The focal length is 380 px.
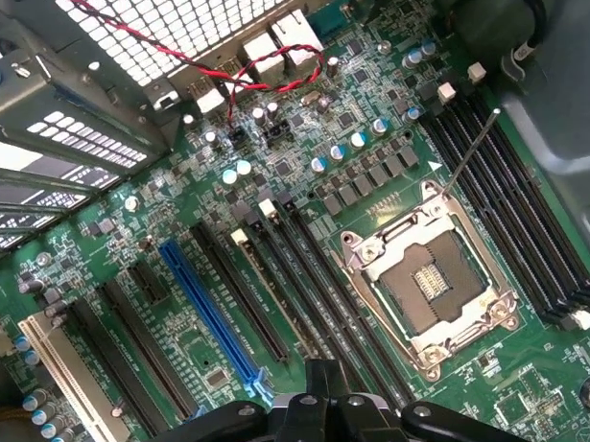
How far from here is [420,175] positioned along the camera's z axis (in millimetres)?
222

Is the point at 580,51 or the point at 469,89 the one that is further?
the point at 469,89

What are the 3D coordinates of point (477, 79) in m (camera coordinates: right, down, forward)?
(0.099, -0.077, 0.204)

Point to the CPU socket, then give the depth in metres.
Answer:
[431,281], 0.220 metres

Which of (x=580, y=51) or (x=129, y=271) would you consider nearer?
(x=580, y=51)

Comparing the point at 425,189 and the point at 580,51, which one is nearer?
the point at 580,51

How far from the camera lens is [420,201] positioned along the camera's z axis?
0.221 meters

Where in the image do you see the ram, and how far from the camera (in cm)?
(277, 292), 21.4 cm

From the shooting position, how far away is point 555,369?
22.3 centimetres

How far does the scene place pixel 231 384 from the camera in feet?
0.710

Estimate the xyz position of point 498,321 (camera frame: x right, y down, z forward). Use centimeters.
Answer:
(11.9, 5.9, 21.7)

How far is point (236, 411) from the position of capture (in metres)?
0.090

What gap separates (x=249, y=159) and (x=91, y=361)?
148 mm

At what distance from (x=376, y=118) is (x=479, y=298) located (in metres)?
0.121

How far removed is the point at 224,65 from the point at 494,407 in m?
0.251

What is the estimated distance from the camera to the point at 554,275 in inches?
8.70

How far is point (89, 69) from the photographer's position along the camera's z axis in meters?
0.143

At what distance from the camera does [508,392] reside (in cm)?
22.2

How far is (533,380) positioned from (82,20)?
0.932 feet
